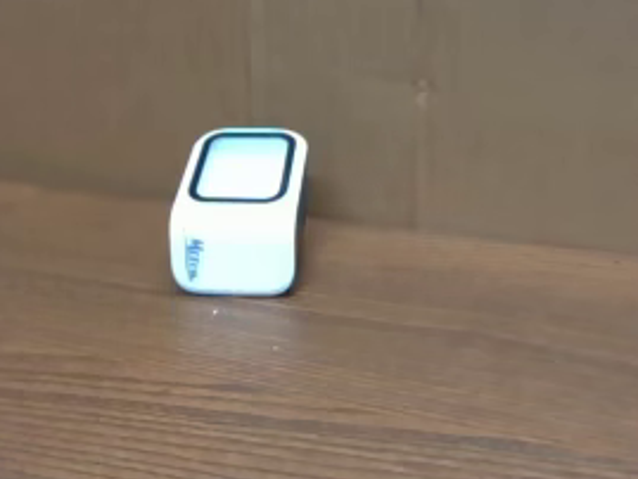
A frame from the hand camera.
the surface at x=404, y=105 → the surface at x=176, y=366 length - 28.6 centimeters
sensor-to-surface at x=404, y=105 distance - 62.2 centimeters
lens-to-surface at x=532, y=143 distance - 59.6 centimeters
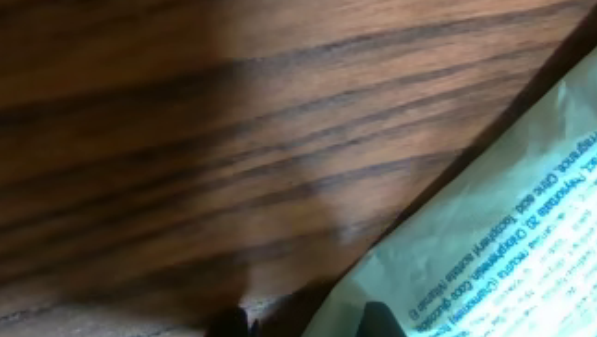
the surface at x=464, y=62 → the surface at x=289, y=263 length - 4.3 centimeters
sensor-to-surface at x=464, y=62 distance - 9.4 centimeters
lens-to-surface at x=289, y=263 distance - 10.0 centimeters
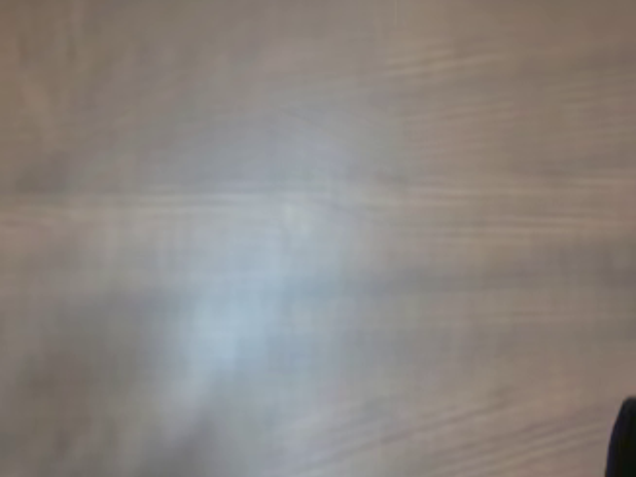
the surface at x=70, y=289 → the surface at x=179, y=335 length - 8.3 centimeters
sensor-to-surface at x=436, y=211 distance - 50.8 centimeters
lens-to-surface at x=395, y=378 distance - 47.6 centimeters
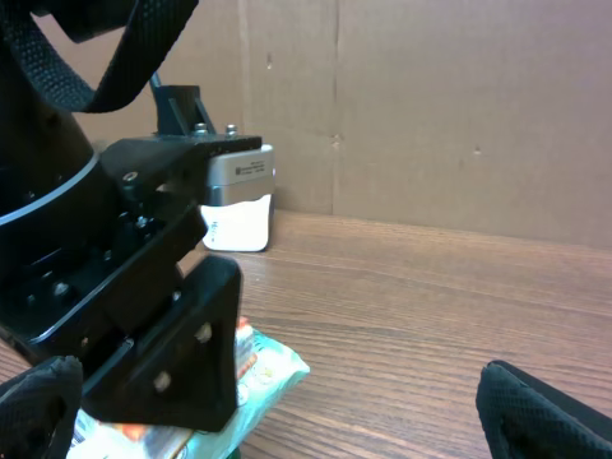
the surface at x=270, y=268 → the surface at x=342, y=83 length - 27.5 centimeters
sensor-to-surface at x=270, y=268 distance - 50.9 centimeters
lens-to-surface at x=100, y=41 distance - 67.5 centimeters
